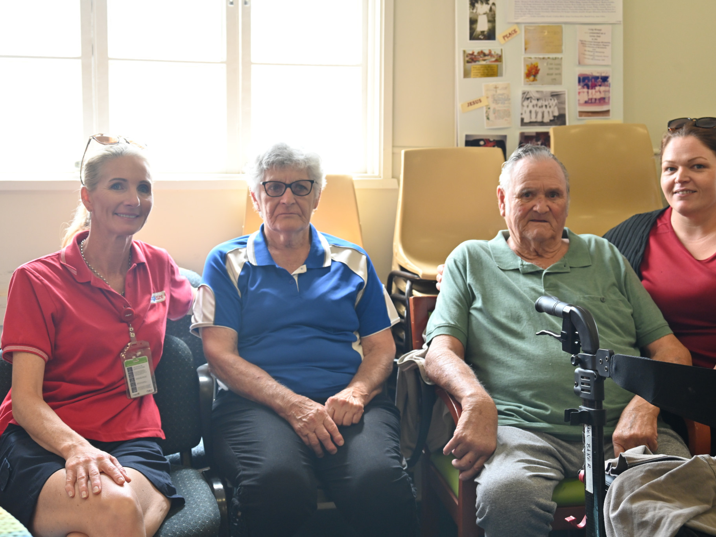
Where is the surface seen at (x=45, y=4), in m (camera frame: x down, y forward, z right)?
(-1.28, 2.87, -1.51)

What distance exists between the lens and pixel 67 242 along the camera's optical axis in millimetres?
1912

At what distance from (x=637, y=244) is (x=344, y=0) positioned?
6.49 feet

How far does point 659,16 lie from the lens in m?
3.18

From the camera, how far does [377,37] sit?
9.99 ft

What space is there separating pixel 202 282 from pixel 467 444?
994 millimetres

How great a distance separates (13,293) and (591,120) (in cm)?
281

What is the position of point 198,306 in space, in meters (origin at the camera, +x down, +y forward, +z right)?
(0.12, 1.93, -0.52)

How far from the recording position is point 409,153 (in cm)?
291

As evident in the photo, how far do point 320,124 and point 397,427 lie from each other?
185 centimetres

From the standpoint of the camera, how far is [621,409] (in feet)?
5.61

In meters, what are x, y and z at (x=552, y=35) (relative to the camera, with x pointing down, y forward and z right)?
(-1.23, 3.08, 1.03)

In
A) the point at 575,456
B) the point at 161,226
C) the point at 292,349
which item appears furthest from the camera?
the point at 161,226

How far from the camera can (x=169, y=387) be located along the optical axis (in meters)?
1.81

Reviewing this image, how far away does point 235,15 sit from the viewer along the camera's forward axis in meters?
2.96

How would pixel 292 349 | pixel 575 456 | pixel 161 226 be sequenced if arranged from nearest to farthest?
1. pixel 575 456
2. pixel 292 349
3. pixel 161 226

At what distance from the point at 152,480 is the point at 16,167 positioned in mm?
2053

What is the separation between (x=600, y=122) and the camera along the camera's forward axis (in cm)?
306

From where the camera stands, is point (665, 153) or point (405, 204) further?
point (405, 204)

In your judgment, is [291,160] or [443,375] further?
[291,160]

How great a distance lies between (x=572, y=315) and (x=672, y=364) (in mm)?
284

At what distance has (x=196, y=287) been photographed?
2.25m

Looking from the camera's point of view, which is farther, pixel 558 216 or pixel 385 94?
pixel 385 94
